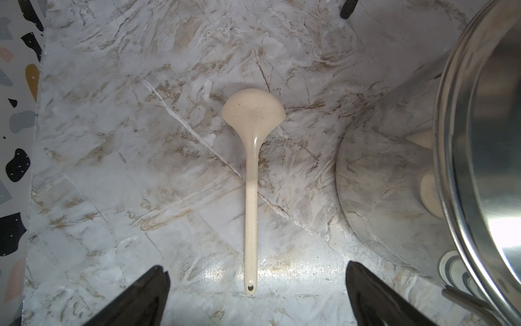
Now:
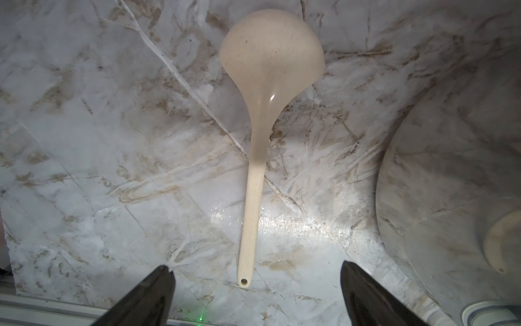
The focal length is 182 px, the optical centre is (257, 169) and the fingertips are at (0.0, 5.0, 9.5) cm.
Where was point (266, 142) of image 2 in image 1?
[256, 166]
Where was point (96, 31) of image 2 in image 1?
[135, 108]
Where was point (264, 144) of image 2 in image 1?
[255, 167]
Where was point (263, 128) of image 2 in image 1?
[253, 152]
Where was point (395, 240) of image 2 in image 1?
[364, 226]
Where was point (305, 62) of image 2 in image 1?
[273, 112]
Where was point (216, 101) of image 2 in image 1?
[218, 143]
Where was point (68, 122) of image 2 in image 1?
[105, 170]
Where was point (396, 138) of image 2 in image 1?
[341, 154]
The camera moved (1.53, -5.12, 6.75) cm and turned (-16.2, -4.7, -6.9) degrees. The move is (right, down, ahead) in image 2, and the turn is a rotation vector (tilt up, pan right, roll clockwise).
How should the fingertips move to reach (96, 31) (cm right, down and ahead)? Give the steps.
Match in image 1: (135, 108)
Lens distortion: small
Without the rotation = (135, 108) rotated by (16.2, 4.7, 6.9) degrees = (150, 32)
Disparity in x = 150 - 96 = 54 px
Pixels from centre = 150 - 257 = -107 px
Depth = (focal length * move right - pixels from centre * move ahead) / disparity = (182 * 1.53 - (-107) * 6.75) / 54 = (278.46 - (-722.25)) / 54 = 1000.71 / 54 = 18.5 cm
Right of the camera: about -16.3 cm
Down from the camera: about -13.2 cm
Offset = (right, down, depth) - fingertips = (-16.3, -13.2, 18.5) - (0.0, 5.0, 9.5) = (-16.3, -18.2, 9.0) cm
Would the fingertips close on that exact spot? no
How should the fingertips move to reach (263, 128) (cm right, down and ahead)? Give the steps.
Match in image 1: (253, 152)
Lens distortion: small
Without the rotation = (253, 152) rotated by (16.2, 4.7, 6.9) degrees = (274, 98)
Disparity in y = 98 - 128 = -30 px
Pixels from centre = 98 - 169 = -71 px
Depth = (focal length * move down - pixels from centre * move ahead) / disparity = (182 * (-5.12) - (-71) * 6.75) / (-30) = (-931.84 - (-479.25)) / (-30) = -452.59 / (-30) = 15.1 cm
Right of the camera: about 0.5 cm
Down from the camera: about -3.2 cm
Offset = (right, down, depth) - fingertips = (0.5, -3.2, 15.1) - (0.0, 5.0, 9.5) = (0.5, -8.2, 5.6) cm
Would the fingertips close on that exact spot? no
